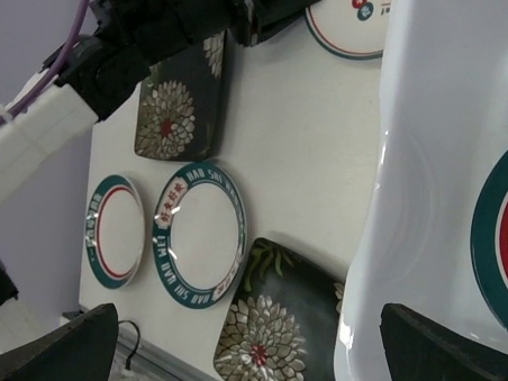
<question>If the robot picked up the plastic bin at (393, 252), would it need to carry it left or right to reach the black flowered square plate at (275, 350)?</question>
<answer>Left</answer>
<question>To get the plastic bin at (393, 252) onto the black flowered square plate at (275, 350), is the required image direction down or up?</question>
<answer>Down</answer>
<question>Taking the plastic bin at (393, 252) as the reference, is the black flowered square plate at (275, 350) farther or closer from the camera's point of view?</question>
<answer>Farther</answer>
